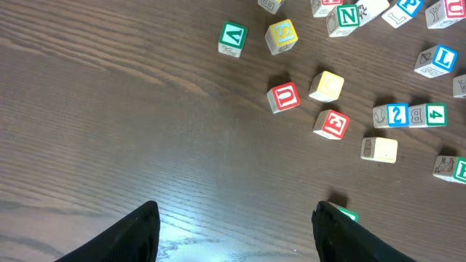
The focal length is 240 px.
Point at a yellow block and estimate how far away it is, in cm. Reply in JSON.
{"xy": [282, 29], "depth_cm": 29.9}
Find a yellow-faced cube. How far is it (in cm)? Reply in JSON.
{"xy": [328, 83], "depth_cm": 30.0}
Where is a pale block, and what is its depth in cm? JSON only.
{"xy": [435, 61], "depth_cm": 31.3}
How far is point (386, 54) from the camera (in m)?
0.341
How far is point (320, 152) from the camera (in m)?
0.326
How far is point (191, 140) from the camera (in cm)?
31.4
